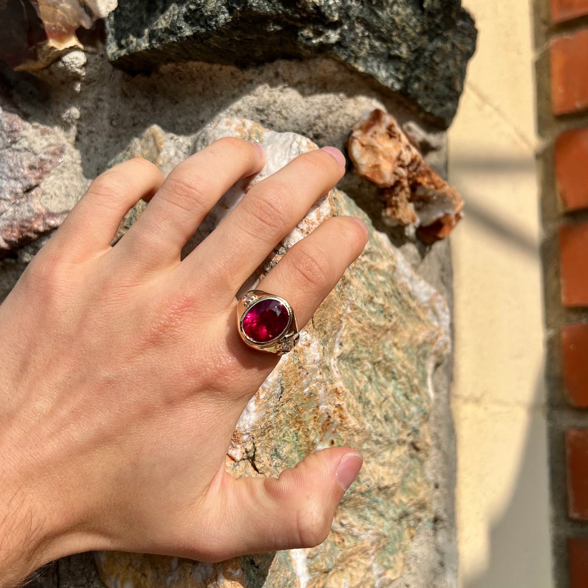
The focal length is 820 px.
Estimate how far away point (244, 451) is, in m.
0.280
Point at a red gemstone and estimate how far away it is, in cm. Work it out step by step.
Position in the image: (266, 320)
Endpoints: (245, 334), (285, 307)
Span in pixels = √((285 − 245)² + (334 − 307)²) = 48 px
Actual span ≈ 1.5 cm
Distance from the camera = focal length × actual span / span in pixels = 820 × 1.5 / 48 = 25.6 cm
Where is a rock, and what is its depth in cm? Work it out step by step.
Position in the image: (402, 178)
Endpoints: (359, 120), (447, 234)
Span in pixels = √((447 − 359)² + (234 − 120)²) = 144 px
Actual span ≈ 5.5 cm
Distance from the camera = focal length × actual span / span in pixels = 820 × 5.5 / 144 = 31.3 cm
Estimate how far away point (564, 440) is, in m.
0.393
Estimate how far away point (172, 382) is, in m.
0.261
